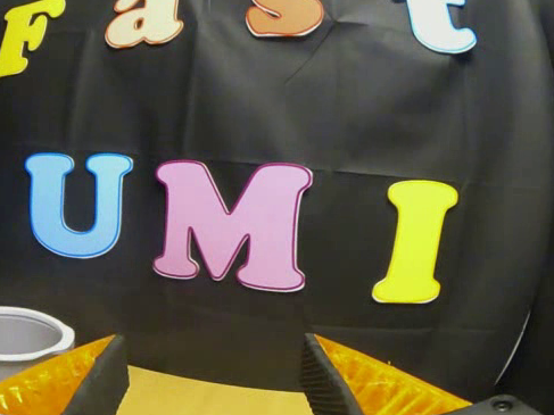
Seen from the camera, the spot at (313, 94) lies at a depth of 1005 mm.
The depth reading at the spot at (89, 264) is 1198 mm.
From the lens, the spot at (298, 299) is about 1047 mm away.
